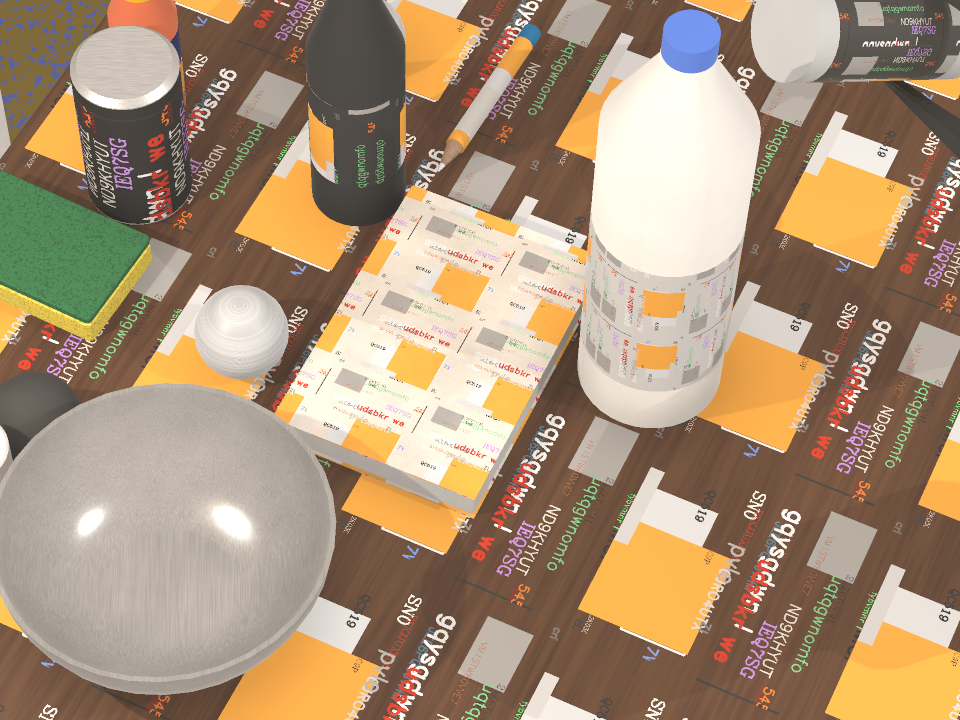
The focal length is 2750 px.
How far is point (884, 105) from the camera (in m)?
1.804
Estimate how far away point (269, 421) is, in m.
1.573
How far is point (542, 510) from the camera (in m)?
1.623
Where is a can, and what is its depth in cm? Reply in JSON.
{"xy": [132, 123], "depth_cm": 164.9}
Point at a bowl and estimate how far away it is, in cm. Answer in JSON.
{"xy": [164, 537], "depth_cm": 160.3}
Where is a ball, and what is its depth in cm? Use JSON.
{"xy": [241, 332], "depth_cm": 162.8}
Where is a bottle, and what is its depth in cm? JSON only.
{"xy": [666, 230], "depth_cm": 149.5}
